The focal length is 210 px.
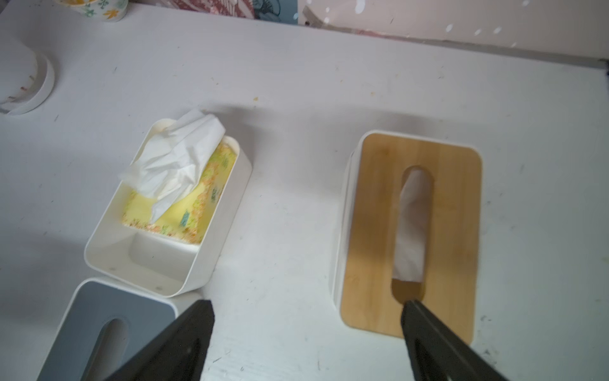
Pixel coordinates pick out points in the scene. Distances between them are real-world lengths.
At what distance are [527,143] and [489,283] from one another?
20.6 centimetres

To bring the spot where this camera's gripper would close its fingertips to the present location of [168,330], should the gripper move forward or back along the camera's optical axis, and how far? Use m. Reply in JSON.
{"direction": "back", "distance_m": 0.022}

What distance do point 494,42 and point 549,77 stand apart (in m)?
0.107

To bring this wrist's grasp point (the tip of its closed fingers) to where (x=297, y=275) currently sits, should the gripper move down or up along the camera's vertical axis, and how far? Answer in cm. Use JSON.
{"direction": "down", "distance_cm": 5.5}

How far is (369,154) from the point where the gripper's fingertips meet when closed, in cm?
15.2

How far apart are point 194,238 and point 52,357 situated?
0.528 ft

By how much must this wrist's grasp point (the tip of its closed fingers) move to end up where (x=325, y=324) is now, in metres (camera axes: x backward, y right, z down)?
(-0.168, 0.024, 0.106)

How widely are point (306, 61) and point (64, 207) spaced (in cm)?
42.7

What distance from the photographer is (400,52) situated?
37.1 centimetres

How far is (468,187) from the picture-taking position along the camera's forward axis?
7.82 inches

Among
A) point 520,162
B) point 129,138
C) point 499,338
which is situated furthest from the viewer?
point 129,138

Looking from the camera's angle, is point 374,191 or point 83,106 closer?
point 374,191

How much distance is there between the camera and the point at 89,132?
34.4cm

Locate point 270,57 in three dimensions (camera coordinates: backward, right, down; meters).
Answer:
(-0.376, -0.062, -0.214)

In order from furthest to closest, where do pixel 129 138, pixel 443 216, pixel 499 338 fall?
pixel 129 138 > pixel 499 338 > pixel 443 216

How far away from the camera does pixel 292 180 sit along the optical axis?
1.030ft

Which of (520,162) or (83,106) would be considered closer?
(520,162)

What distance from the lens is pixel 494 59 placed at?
1.186 ft

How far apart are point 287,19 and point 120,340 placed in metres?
0.521

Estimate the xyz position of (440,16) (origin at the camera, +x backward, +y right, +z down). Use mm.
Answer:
(-376, 238, -283)

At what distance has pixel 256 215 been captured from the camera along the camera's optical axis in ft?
0.988

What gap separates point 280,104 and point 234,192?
15.9 centimetres

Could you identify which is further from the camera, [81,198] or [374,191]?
[81,198]

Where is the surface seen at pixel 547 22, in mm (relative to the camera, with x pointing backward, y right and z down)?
(-356, 407, -260)

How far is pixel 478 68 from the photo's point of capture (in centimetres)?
35.8

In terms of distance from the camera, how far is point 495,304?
26.4 cm

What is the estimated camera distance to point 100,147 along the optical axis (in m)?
0.337
